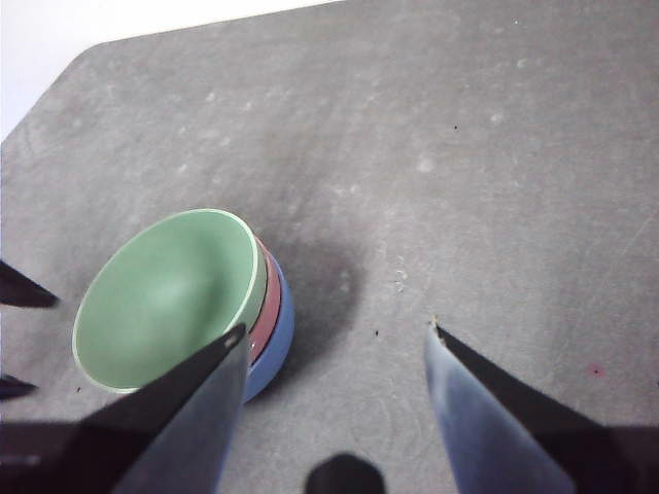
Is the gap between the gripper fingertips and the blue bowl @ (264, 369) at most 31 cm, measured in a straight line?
yes
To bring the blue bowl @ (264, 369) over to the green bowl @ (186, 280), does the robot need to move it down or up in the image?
up
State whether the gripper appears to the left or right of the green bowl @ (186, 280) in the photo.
right
